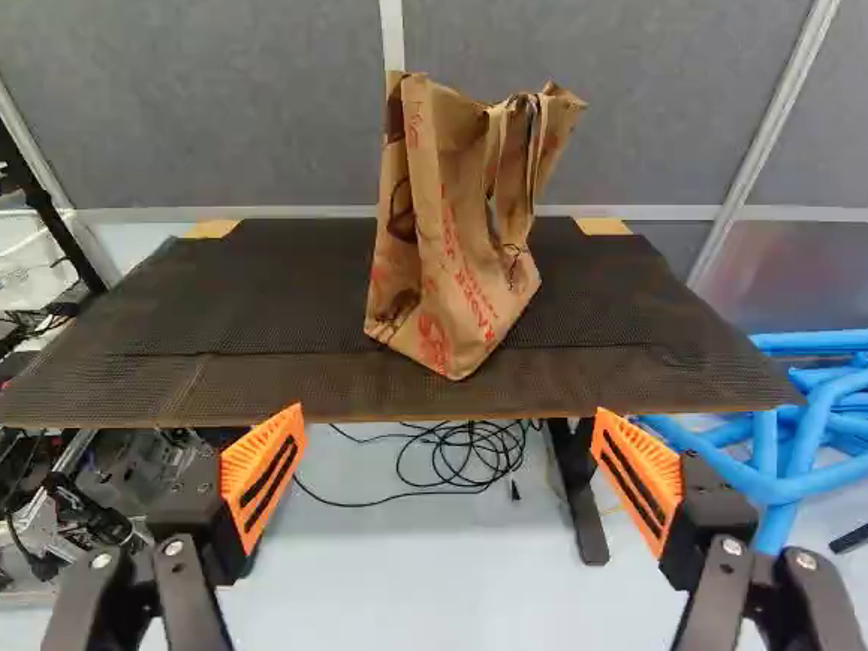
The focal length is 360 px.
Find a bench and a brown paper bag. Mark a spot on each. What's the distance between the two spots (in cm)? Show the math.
Bench: at (213, 328), depth: about 58.0 cm
Brown paper bag: at (445, 268), depth: about 40.4 cm
Offset across the image: about 38.5 cm
Depth offset = 58.0 - 40.4 = 17.6 cm
Total distance = sqrt(offset across the image^2 + depth offset^2) = sqrt(38.5^2 + 17.6^2) = 42.3 cm
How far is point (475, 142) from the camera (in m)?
0.371
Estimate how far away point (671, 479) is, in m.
0.127
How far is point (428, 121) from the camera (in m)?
0.301
